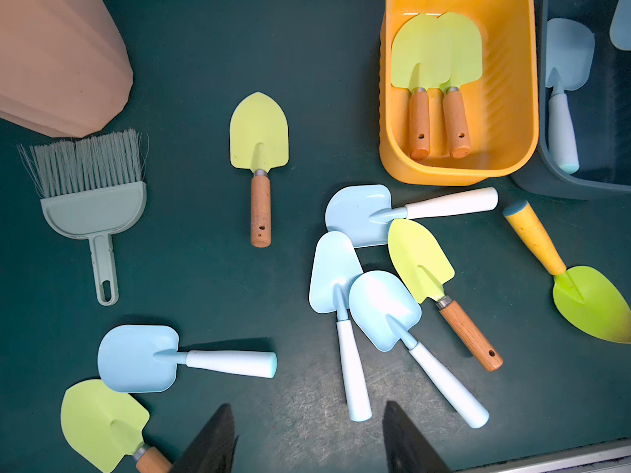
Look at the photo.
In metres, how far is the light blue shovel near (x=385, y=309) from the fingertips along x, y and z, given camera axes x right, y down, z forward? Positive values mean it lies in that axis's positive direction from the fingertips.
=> 0.090, 0.016, 0.218
